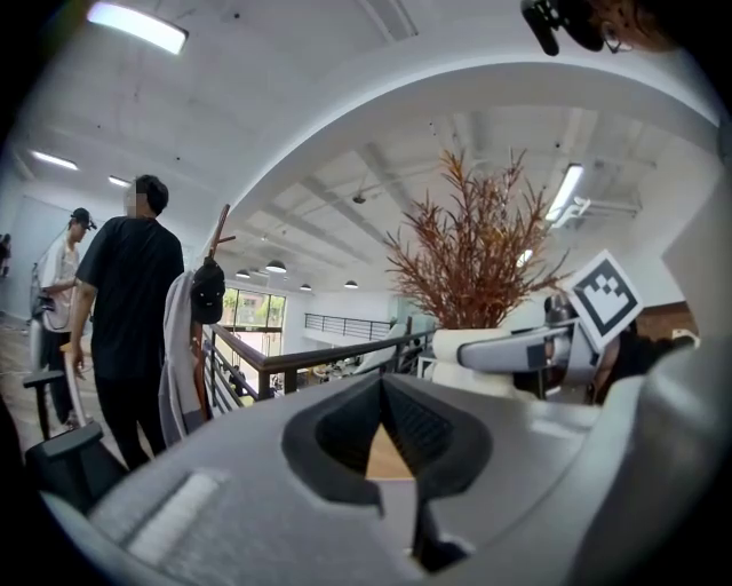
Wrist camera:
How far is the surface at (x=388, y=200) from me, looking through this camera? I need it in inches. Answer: Roughly 126.1 in from the viewpoint.
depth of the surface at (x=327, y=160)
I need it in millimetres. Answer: Close to 862 mm.
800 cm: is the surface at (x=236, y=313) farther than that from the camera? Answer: no
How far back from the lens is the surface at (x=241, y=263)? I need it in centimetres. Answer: 469.8 cm from the camera.
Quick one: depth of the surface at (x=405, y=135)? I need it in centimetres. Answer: Somewhere near 171.2 cm.
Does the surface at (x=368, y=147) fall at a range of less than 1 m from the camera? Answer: no
